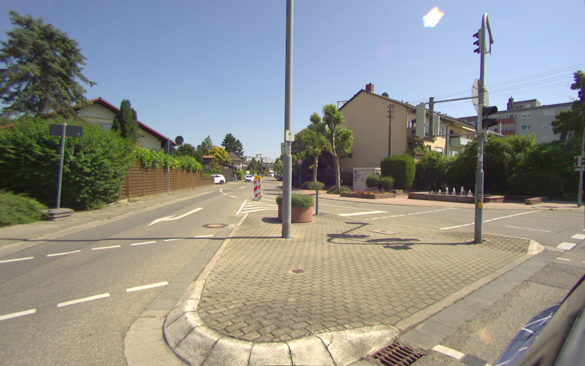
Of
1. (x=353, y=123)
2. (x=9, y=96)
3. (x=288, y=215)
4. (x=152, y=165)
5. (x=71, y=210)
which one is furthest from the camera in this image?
(x=353, y=123)

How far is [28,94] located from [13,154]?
15.6ft

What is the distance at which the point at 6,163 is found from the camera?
33.7ft

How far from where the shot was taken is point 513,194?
82.6 feet

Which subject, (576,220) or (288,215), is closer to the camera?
(288,215)

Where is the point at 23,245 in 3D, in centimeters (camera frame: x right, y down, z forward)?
(-550, 133, 629)

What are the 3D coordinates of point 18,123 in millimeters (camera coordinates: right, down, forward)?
(-9828, -1966, 10997)

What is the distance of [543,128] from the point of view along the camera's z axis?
6732 centimetres

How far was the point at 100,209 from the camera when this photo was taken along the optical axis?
40.5 ft

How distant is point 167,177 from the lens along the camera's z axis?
68.2ft

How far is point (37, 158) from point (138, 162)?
588 cm

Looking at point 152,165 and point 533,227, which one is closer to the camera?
point 533,227

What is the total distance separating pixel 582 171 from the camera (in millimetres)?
23119

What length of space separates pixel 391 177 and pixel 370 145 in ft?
29.8

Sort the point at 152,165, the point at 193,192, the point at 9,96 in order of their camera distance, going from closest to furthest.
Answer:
the point at 9,96
the point at 152,165
the point at 193,192

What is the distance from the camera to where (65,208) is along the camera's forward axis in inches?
458

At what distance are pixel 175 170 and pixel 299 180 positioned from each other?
841 inches

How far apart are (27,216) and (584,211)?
23.7 meters

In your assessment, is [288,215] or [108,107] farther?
[108,107]

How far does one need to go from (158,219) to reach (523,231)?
11.4 meters

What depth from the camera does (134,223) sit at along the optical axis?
957cm

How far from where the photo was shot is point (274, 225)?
30.5ft

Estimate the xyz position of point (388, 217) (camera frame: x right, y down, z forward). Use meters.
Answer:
(3.95, 1.45, 11.99)
